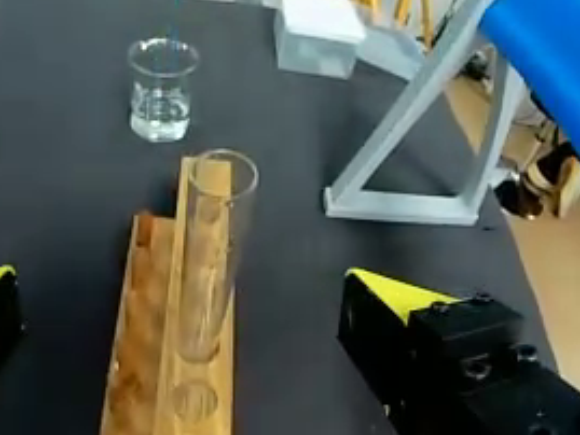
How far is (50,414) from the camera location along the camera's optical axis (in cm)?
24.4

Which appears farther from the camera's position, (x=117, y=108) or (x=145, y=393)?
(x=117, y=108)

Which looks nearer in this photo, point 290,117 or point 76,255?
point 76,255

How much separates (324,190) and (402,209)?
0.253 ft

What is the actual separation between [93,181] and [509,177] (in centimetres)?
179.0

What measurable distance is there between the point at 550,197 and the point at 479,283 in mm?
1769

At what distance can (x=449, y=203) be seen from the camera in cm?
44.0

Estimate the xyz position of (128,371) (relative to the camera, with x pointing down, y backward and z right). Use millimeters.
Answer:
(103, -268, -96)

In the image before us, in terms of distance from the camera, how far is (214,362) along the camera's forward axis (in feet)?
0.708

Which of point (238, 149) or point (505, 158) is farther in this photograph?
point (505, 158)

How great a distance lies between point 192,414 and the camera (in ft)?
0.644

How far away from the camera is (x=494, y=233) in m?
0.450

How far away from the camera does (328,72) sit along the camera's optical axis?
56.9 centimetres

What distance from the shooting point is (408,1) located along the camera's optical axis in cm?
183.4

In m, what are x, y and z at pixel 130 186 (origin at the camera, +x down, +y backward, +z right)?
(-0.025, -0.380, -0.138)

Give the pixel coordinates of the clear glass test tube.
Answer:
[218,237]

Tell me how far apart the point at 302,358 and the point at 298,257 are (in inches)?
3.55

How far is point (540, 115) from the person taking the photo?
7.110 ft
